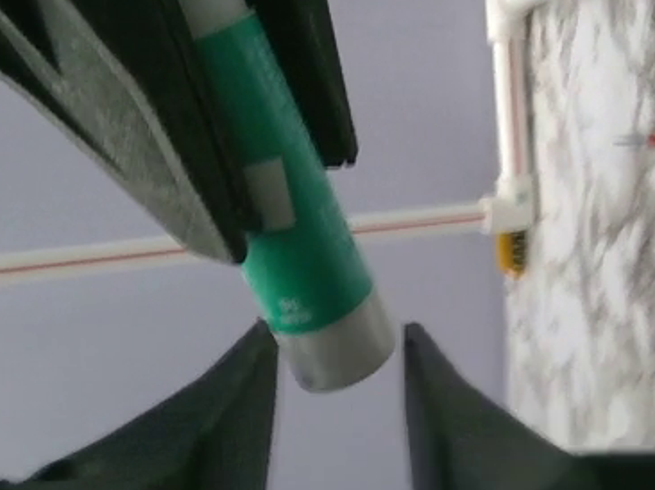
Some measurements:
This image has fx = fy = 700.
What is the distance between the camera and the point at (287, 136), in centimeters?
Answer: Relative to the camera, the point at (287, 136) sits at a depth of 10.2 centimeters.
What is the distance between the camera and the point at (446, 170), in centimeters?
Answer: Relative to the camera, the point at (446, 170) sits at a depth of 72.2 centimeters.
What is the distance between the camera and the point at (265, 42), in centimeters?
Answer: Relative to the camera, the point at (265, 42) sits at a depth of 9.9 centimeters.
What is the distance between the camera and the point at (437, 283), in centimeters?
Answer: Relative to the camera, the point at (437, 283) sits at a depth of 75.2 centimeters.
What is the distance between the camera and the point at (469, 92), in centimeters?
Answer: Relative to the camera, the point at (469, 92) sits at a depth of 70.9 centimeters.
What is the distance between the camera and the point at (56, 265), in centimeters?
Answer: Relative to the camera, the point at (56, 265) sits at a depth of 60.7 centimeters.
